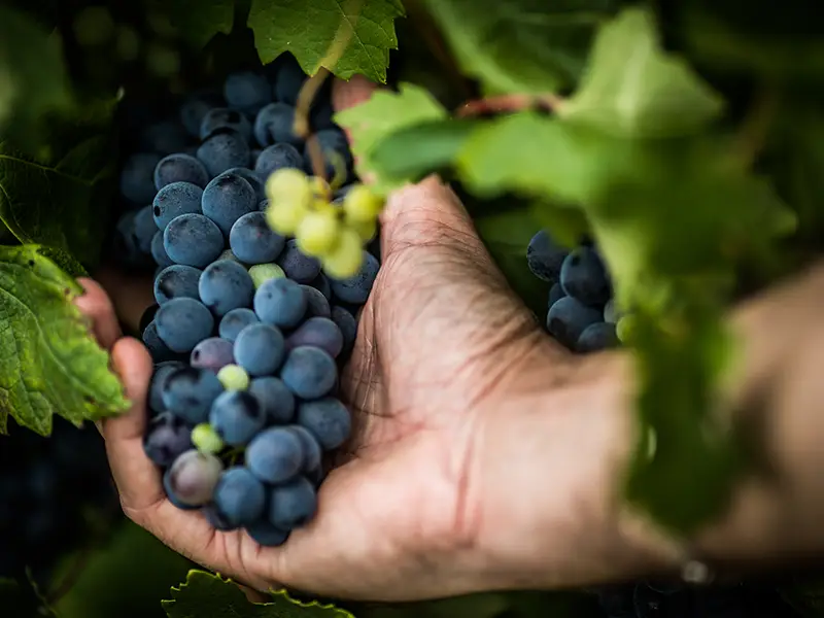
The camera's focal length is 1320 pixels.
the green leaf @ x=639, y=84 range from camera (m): 0.263
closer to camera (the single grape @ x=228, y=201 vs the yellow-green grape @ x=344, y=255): yellow-green grape
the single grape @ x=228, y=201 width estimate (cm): 1.4
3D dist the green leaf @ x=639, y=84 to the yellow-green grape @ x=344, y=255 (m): 0.078
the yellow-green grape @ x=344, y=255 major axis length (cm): 1.2
